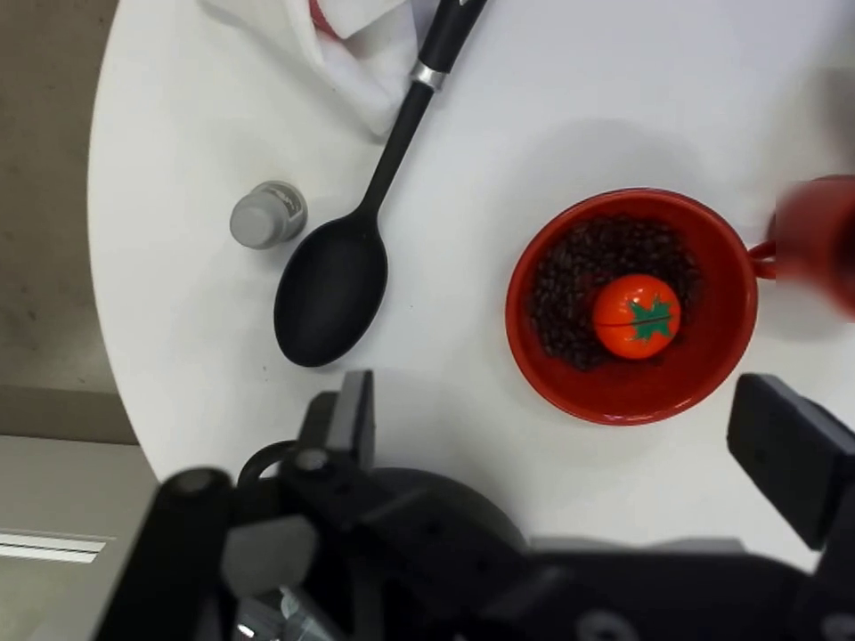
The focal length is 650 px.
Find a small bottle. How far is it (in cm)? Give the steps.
Location: (270, 212)
Opposite edges: (253, 189), (280, 242)
Apparent size = √((280 − 253)² + (242 − 189)²) = 59 px
Real size ≈ 4.0 cm
Depth = focal length × real size ÷ apparent size = 650 × 4.0 ÷ 59 = 44.1 cm
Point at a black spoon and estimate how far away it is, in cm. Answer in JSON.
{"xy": [333, 281], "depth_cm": 47.4}
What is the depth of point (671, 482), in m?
0.531
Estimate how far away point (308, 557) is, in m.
0.115
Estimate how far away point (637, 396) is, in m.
0.459
